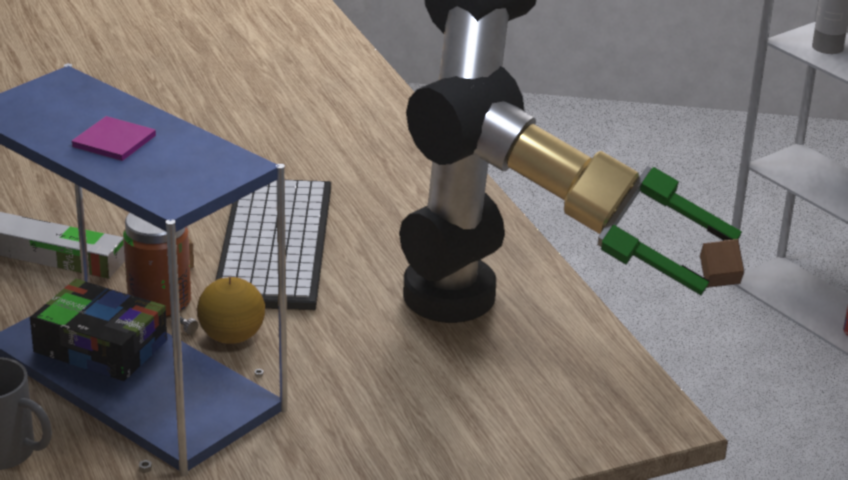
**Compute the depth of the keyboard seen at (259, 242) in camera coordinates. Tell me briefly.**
About 7.5 ft.

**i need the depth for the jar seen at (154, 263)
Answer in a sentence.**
That's 6.9 ft.

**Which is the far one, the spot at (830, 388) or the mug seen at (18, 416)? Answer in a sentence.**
The spot at (830, 388) is the farther one.

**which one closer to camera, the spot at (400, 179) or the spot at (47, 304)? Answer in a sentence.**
The spot at (47, 304) is closest.

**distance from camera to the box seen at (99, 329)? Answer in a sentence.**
Its depth is about 6.6 ft.

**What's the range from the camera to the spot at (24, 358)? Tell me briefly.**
Close to 6.8 ft.

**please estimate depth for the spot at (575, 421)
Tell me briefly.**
Looks like 6.6 ft.

